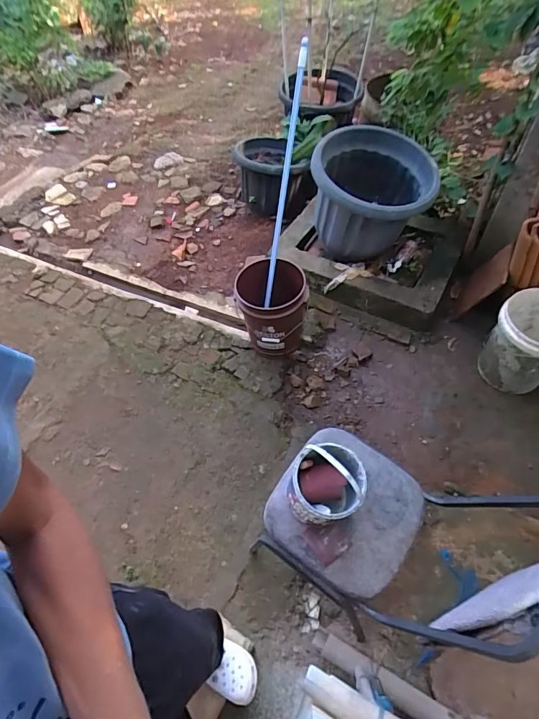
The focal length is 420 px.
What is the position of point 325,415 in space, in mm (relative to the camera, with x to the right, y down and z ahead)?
(253, 250, 1878)

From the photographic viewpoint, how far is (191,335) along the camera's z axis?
206.4 centimetres

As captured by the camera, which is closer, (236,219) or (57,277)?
(57,277)

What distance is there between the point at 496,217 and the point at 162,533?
77.56 inches

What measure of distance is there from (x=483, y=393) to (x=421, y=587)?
83.3cm

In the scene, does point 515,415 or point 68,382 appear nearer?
point 515,415

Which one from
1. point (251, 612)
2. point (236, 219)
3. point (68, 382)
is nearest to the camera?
point (251, 612)

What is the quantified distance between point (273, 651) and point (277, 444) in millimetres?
707

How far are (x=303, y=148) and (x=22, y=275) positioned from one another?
1747mm

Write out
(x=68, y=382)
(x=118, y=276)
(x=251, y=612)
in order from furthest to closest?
1. (x=118, y=276)
2. (x=68, y=382)
3. (x=251, y=612)

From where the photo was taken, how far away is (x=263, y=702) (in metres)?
1.29

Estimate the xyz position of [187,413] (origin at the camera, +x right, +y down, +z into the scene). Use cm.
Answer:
(-36.5, 23.7, 185.6)

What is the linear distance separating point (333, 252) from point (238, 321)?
0.61 m

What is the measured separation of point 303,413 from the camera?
1.88 m

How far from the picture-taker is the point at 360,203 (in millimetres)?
1795

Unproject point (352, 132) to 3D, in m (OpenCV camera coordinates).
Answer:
(0.410, -1.119, 2.066)

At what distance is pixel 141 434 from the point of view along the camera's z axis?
5.945ft

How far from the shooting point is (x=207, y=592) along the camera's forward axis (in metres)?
1.47

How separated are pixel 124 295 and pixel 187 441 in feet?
3.07

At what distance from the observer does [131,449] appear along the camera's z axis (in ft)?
5.83

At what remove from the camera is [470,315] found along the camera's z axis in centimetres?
197.9

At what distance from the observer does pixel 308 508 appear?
3.377ft

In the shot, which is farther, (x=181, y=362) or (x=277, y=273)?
(x=181, y=362)
